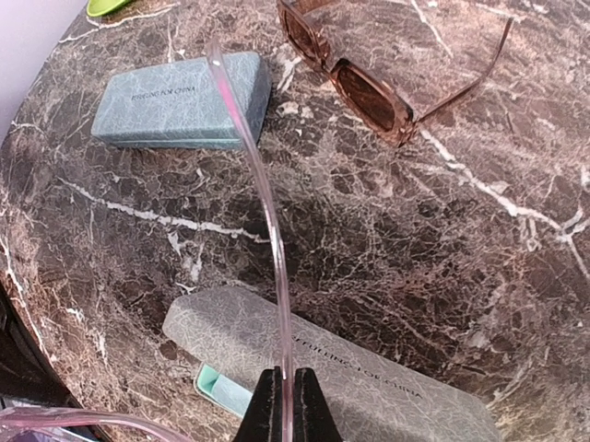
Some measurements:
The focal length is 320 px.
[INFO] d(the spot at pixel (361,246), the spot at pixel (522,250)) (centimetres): 10.5
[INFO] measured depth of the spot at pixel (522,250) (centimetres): 15.8
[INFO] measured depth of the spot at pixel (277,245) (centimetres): 20.1
